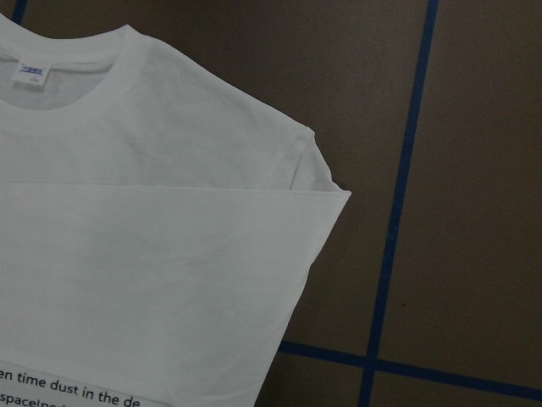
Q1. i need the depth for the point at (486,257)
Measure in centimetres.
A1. 36.3 cm

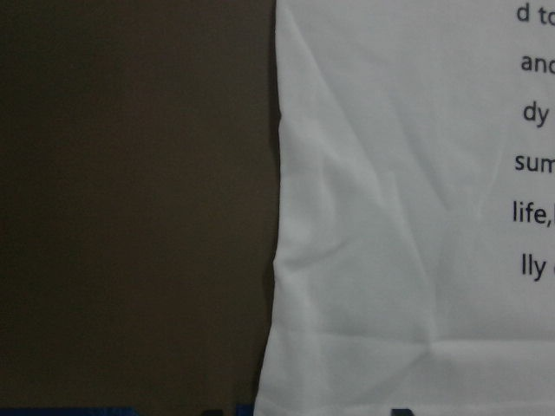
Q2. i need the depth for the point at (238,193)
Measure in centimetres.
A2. 15.8 cm

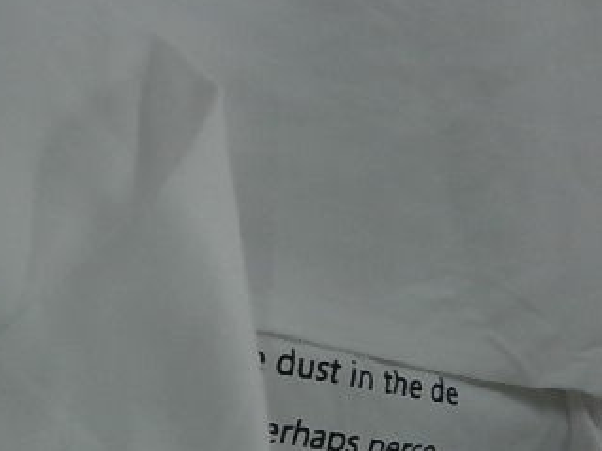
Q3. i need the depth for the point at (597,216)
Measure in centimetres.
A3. 38.0 cm

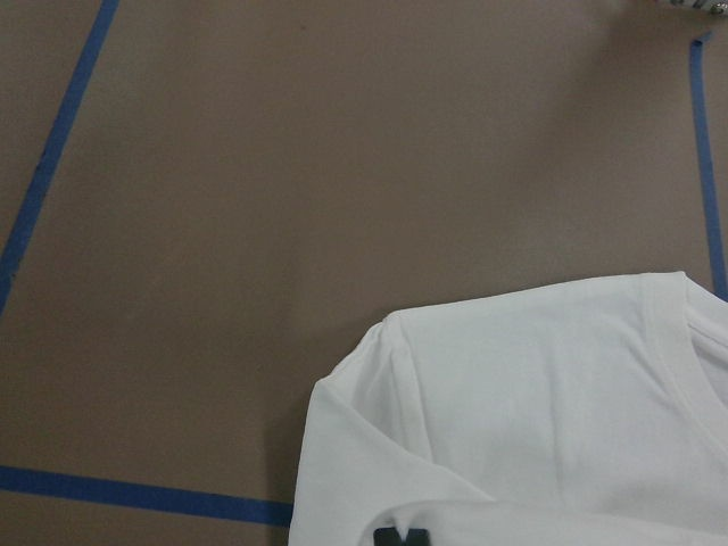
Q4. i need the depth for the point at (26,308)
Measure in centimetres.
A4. 25.9 cm

